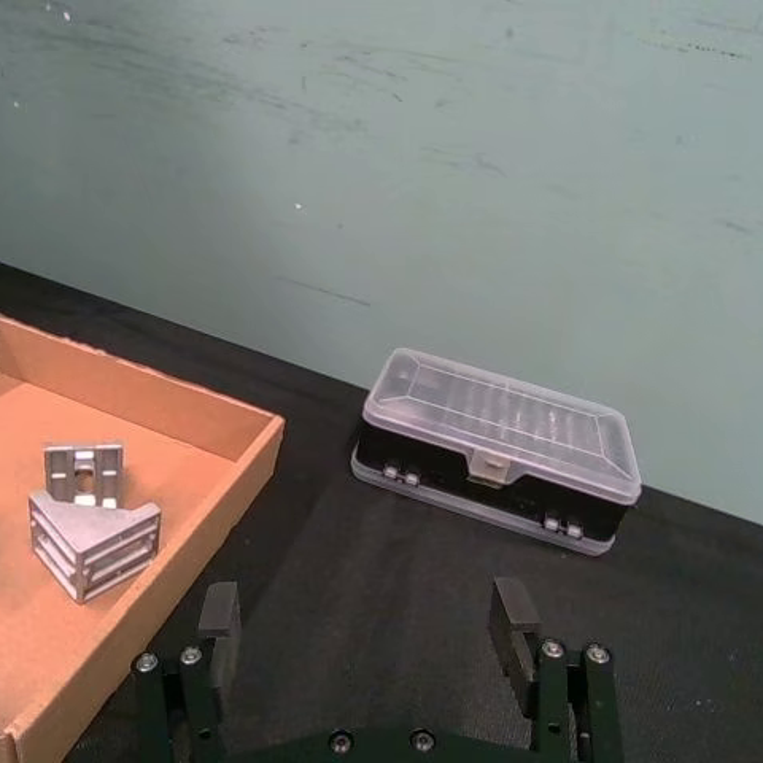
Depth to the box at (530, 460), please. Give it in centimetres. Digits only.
33.9
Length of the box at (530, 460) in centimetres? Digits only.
15.3
